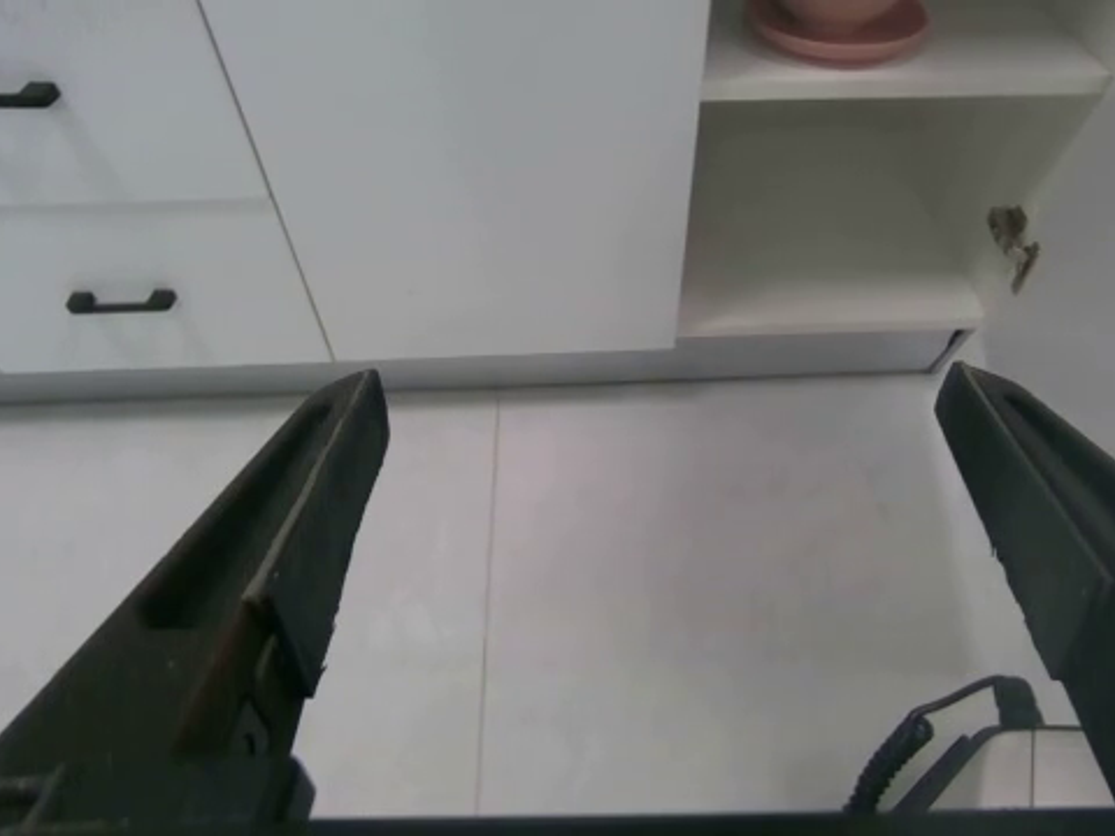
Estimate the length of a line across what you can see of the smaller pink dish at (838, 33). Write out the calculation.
Real span ≈ 15.3 cm
Opposite edges: (758, 33), (925, 33)
Span in pixels = 925 - 758 = 167 px
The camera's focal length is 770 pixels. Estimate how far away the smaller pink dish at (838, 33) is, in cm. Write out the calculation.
Distance = focal length * real span / span in pixels = 770 * 15.3 / 167 = 70.5 cm
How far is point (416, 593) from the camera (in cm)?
81.0
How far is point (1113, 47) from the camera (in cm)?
68.0
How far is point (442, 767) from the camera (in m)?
0.70
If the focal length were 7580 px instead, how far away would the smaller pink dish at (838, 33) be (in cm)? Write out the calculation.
Distance = focal length * real span / span in pixels = 7580 * 15.3 / 167 = 694.5 cm
